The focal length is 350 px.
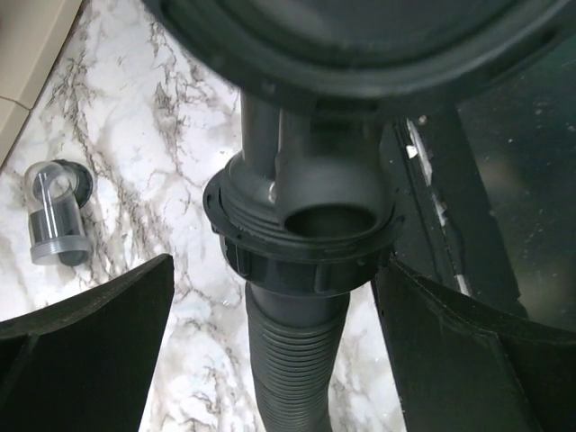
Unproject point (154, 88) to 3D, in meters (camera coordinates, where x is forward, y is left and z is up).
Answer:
(0.465, 0.181, 0.175)

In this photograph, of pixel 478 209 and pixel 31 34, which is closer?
pixel 478 209

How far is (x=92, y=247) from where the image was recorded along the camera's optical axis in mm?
423

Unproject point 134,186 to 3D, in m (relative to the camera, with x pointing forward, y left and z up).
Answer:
(0.438, 0.194, 0.042)

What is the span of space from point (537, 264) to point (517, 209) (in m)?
0.065

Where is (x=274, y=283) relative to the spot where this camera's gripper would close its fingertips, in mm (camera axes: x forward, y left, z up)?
(-36, -1, -1)

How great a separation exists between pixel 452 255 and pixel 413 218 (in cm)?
6.0

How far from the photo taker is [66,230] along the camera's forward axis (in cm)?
38.3

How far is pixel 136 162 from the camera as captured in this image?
0.444m

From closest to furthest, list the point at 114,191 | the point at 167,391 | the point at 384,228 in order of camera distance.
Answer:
1. the point at 384,228
2. the point at 167,391
3. the point at 114,191

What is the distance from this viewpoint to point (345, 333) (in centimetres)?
39.0

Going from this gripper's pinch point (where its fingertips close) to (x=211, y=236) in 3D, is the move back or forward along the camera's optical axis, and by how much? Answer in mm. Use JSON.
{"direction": "forward", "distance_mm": 271}

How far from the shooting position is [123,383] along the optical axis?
10.4 centimetres

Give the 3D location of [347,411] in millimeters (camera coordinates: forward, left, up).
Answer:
(373, -61, -204)

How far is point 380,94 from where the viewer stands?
5.3cm

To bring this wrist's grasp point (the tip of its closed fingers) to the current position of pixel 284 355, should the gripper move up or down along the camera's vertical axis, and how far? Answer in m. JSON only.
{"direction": "down", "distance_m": 0.039}

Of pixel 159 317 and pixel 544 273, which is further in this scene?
pixel 544 273

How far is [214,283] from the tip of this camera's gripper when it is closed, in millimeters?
277

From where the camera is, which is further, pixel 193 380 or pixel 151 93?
pixel 151 93

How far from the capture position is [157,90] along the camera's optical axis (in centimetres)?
46.4

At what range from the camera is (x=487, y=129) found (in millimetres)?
430

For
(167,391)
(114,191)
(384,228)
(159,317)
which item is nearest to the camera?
(384,228)

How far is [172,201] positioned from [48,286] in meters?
0.178

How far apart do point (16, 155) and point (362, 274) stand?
0.519 m

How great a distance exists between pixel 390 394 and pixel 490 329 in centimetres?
34.9

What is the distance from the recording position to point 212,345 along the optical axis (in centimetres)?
39.4

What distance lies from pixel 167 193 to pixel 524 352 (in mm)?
426
